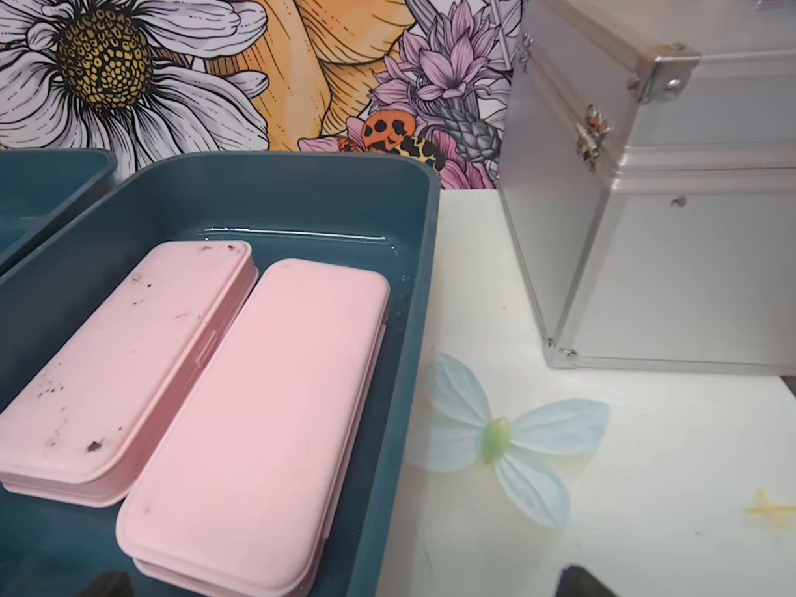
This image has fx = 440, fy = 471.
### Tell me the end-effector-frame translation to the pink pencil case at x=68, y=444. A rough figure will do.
Go 137 mm left, 56 mm down and 107 mm forward.

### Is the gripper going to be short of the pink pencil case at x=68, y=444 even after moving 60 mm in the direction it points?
yes

